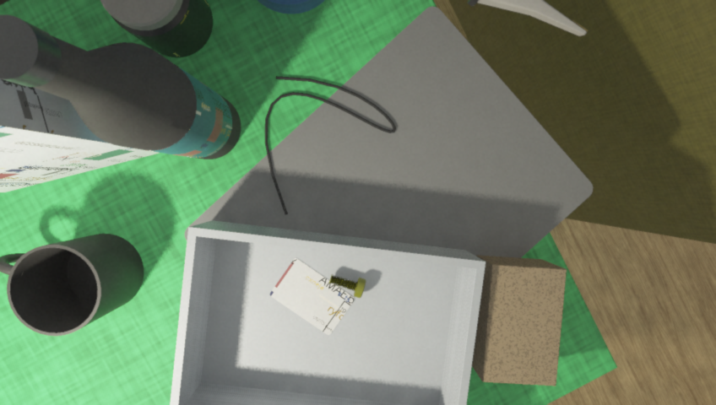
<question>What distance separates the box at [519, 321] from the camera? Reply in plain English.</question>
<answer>Looks like 46.4 cm.</answer>
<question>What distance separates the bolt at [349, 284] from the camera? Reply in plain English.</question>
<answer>Looks like 50.0 cm.</answer>
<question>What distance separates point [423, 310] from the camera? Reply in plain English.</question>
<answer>Looks like 52.0 cm.</answer>
